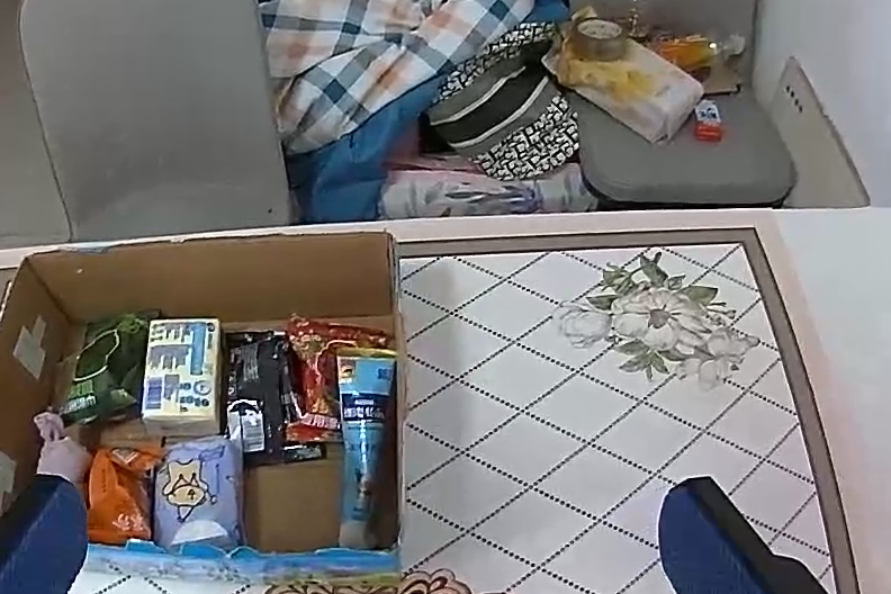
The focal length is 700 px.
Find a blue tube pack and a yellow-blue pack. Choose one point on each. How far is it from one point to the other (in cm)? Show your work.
Blue tube pack: pixel (368, 432), depth ≈ 49.2 cm
Yellow-blue pack: pixel (182, 370), depth ≈ 55.1 cm
Gap in the image plane ≈ 15.6 cm
Depth gap = 55.1 - 49.2 = 5.9 cm
Total distance = √(gap in the image plane² + depth gap²) = √(15.6² + 5.9²) = 16.7 cm
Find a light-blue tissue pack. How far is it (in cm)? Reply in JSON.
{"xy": [194, 488], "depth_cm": 50.7}
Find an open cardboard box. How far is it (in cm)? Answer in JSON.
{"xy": [197, 258], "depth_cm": 56.5}
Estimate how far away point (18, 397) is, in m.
0.537
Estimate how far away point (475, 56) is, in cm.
108.7
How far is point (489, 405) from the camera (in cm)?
56.8
